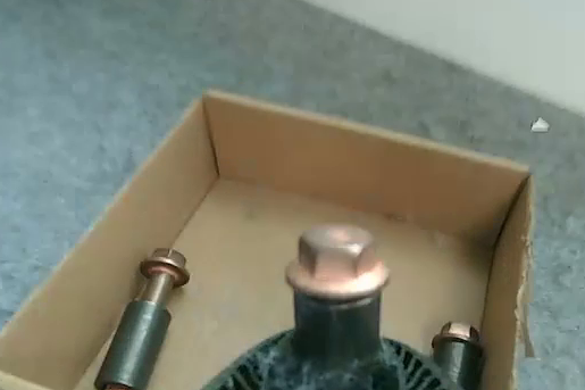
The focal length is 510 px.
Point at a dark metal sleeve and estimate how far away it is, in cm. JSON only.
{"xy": [128, 362], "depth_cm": 18.9}
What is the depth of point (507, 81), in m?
0.360
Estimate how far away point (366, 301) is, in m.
0.096
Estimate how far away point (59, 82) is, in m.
0.324
